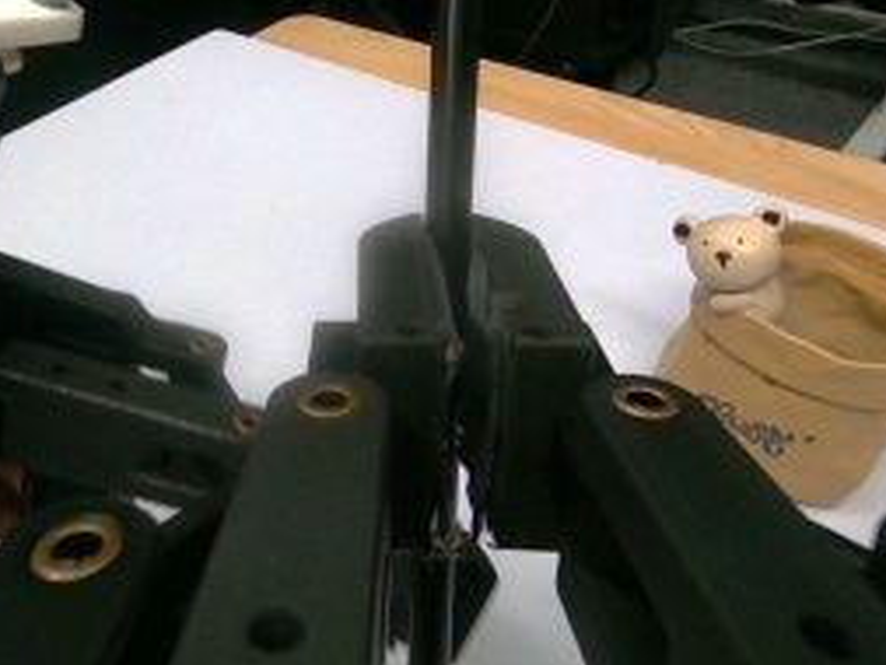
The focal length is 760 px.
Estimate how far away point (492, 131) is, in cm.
49.5
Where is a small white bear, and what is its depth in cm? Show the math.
Location: (730, 243)
Edge pixels: (730, 215), (730, 309)
Size in the image = 309 − 215 = 94 px
Actual size ≈ 3.1 cm
Depth = focal length × actual size / size in the image = 760 × 3.1 / 94 = 25.1 cm
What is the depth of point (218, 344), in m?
0.151
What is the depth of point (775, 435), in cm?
25.9
